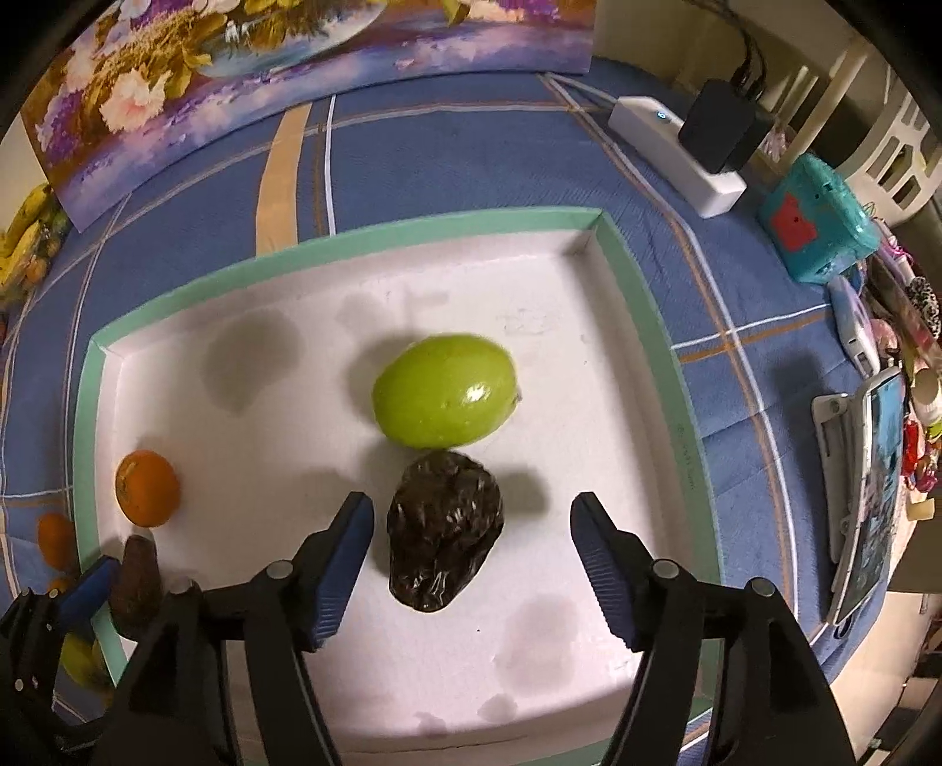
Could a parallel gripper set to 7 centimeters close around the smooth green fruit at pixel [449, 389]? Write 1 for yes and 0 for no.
1
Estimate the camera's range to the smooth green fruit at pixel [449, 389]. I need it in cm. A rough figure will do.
about 11 centimeters
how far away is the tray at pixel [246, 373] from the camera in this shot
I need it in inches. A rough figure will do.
about 6 inches
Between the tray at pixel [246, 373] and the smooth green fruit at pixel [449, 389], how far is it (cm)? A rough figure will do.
about 10 centimeters
